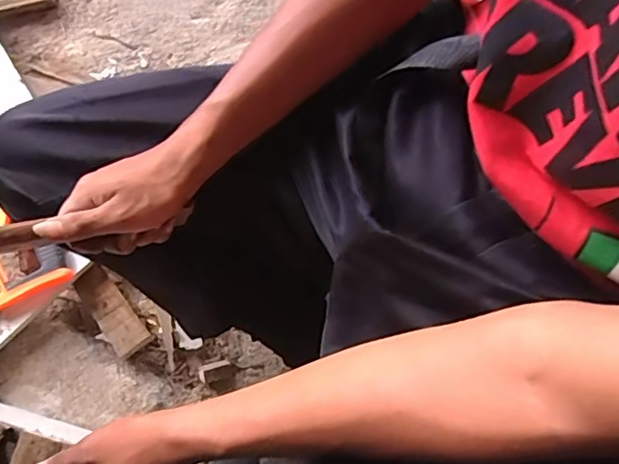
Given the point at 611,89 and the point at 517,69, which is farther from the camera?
the point at 517,69

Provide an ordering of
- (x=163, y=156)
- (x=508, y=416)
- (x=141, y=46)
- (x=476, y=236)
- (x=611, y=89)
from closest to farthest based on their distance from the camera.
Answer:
(x=611, y=89) → (x=508, y=416) → (x=476, y=236) → (x=163, y=156) → (x=141, y=46)

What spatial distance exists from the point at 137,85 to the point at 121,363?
0.35 m

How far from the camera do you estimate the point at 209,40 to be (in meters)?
0.84

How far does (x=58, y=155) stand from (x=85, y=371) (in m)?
0.29

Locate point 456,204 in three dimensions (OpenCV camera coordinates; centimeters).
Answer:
(8.8, -1.7, 39.7)

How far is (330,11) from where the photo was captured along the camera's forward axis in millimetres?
420

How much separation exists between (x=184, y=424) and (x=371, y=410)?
140 millimetres

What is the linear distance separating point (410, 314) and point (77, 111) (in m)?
0.32

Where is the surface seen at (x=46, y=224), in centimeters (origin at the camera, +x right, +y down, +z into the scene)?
(-19.8, -0.6, 40.5)

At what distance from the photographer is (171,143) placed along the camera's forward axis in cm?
44.0

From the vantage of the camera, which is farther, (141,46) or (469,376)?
(141,46)

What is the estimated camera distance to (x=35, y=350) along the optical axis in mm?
639

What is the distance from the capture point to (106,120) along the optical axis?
1.558 ft

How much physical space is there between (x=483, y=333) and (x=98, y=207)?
273 millimetres

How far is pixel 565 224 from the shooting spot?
363mm

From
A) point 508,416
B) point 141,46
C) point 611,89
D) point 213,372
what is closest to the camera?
point 611,89

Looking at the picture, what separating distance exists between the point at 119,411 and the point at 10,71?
1.539 feet

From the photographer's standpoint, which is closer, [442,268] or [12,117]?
[442,268]

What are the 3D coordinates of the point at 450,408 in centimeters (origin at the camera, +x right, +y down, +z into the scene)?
(7.3, 9.7, 33.4)

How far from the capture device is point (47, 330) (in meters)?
0.66

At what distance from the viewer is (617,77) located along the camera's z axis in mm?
281

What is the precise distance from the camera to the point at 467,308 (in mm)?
390
